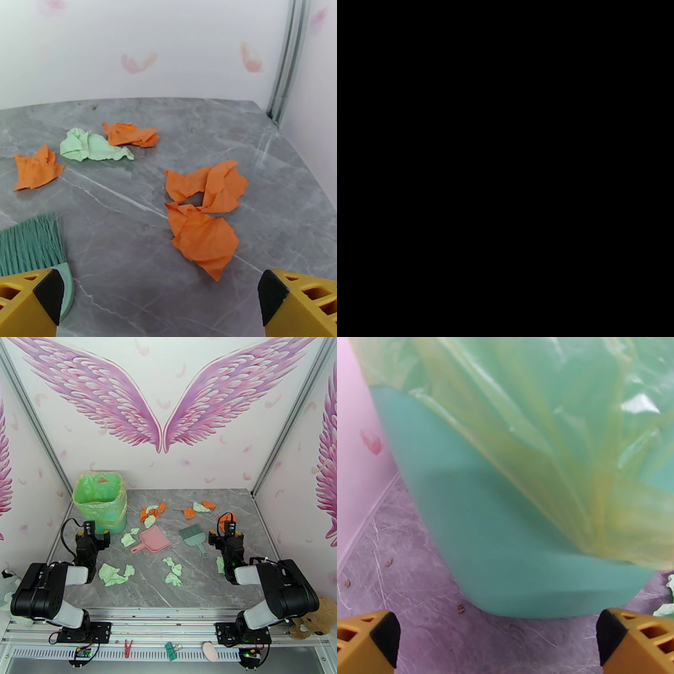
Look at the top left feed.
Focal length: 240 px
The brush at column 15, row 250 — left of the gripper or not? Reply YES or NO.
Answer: YES
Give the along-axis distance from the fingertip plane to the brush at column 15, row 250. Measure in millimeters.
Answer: 73 mm
